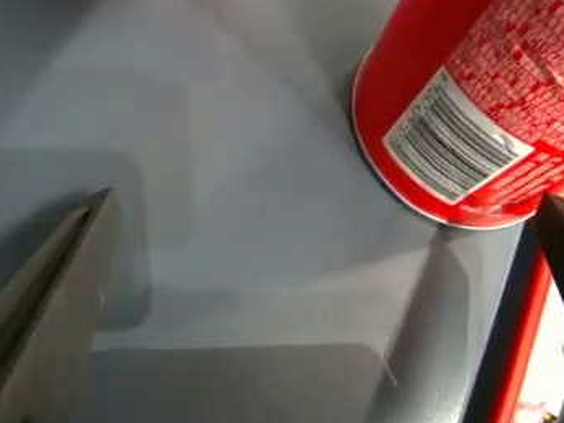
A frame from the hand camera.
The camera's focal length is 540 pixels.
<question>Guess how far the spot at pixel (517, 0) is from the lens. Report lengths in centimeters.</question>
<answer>8.6 centimeters</answer>
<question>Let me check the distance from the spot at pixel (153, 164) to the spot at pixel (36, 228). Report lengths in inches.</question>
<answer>1.2 inches</answer>
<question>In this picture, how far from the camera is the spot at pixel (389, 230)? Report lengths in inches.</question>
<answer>5.5 inches</answer>
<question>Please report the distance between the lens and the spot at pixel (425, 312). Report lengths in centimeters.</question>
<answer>13.3 centimeters</answer>
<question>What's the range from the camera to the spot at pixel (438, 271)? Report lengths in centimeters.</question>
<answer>13.7 centimeters</answer>
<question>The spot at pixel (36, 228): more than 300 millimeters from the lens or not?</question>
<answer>no</answer>
